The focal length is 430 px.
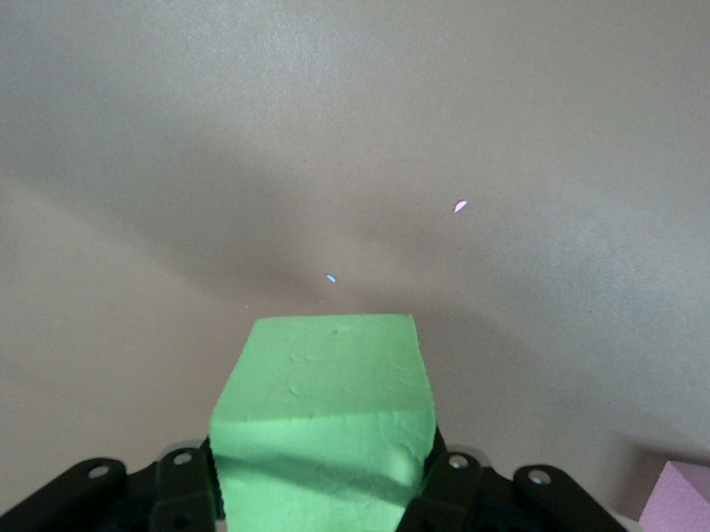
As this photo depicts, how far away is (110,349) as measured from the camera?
0.990 ft

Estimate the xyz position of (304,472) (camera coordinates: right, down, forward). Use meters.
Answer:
(-0.014, 0.054, 0.115)

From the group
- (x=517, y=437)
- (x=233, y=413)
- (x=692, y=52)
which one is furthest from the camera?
(x=517, y=437)

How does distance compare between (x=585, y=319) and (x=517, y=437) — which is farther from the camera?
(x=517, y=437)

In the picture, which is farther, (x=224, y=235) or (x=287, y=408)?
(x=224, y=235)

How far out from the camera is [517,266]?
0.268 m

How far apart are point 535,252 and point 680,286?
95 mm

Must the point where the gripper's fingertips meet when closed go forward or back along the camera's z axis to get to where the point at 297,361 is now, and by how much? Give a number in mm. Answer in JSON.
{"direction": "back", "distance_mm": 29}

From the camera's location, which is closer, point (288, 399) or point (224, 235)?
point (288, 399)

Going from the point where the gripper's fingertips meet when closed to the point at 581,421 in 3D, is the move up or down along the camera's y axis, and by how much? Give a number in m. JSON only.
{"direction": "down", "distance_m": 0.043}

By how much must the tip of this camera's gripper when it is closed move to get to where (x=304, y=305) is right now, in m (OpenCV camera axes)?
(-0.025, -0.040, 0.119)

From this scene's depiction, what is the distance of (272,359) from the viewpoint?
137 millimetres

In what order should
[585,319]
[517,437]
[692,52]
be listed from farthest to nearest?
[517,437] → [585,319] → [692,52]

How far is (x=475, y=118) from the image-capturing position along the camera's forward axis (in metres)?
0.244

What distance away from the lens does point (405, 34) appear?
233mm

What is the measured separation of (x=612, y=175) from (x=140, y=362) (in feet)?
1.087

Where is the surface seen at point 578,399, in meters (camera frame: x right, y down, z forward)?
(0.151, 0.089, 0.293)

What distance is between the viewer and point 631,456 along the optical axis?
305mm

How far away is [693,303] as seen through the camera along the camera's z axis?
0.269 metres

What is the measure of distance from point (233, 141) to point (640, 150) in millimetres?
236

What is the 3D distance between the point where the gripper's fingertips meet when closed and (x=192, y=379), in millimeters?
178

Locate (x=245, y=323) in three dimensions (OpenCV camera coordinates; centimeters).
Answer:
(-7.6, 3.5, 29.0)

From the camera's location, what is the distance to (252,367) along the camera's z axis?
5.23 inches

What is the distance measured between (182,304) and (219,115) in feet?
0.410

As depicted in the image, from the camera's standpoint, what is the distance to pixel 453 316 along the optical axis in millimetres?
280

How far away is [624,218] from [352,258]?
0.166 m

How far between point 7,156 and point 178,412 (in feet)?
0.660
